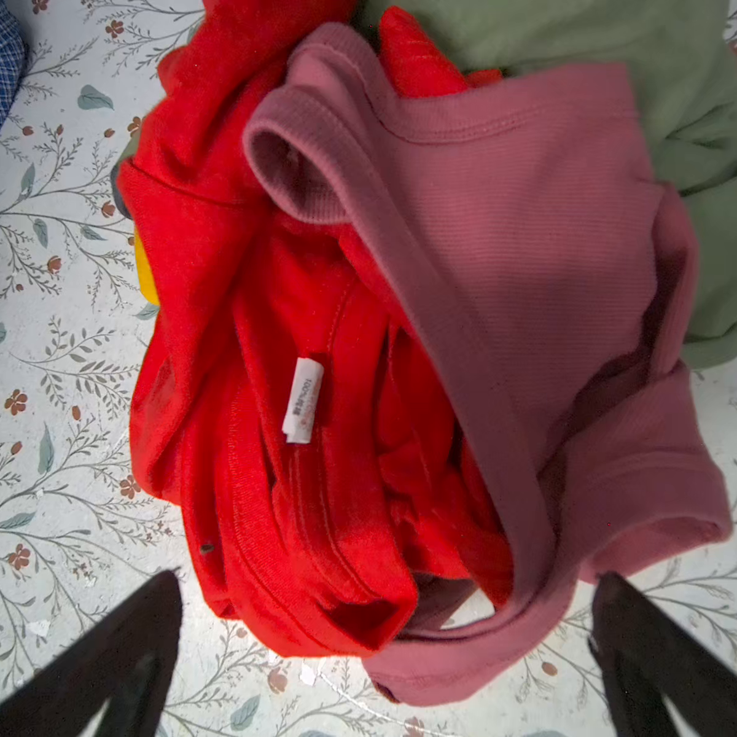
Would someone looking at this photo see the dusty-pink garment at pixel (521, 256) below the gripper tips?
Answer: no
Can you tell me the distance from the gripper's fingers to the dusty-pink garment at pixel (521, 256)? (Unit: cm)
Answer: approximately 10 cm
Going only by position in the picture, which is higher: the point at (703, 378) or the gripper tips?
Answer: the point at (703, 378)
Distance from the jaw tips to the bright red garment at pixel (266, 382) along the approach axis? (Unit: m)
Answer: approximately 0.07 m
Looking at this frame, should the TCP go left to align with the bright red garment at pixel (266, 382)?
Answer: yes
